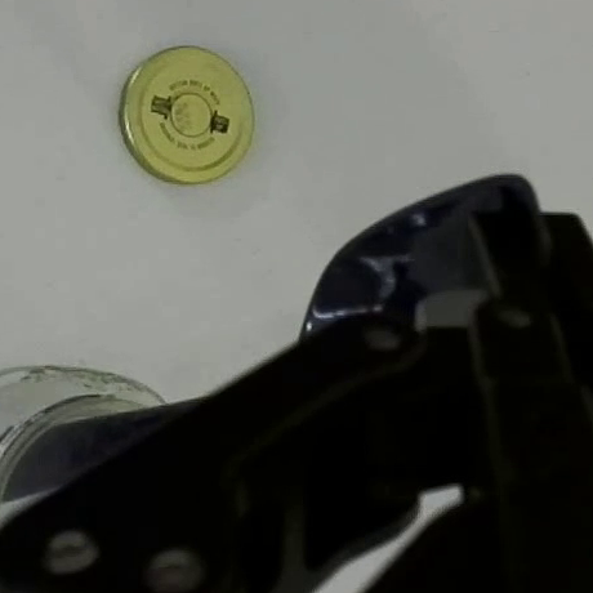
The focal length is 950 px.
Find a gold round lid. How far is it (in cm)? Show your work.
Position in the image: (184, 112)
Opposite edges: (187, 47), (187, 183)
Size in pixels = 183 - 47 = 136 px
True size ≈ 6.6 cm
Distance = focal length × true size / size in pixels = 950 × 6.6 / 136 = 46.1 cm
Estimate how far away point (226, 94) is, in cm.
46.5
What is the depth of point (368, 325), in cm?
12.1
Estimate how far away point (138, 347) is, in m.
0.437
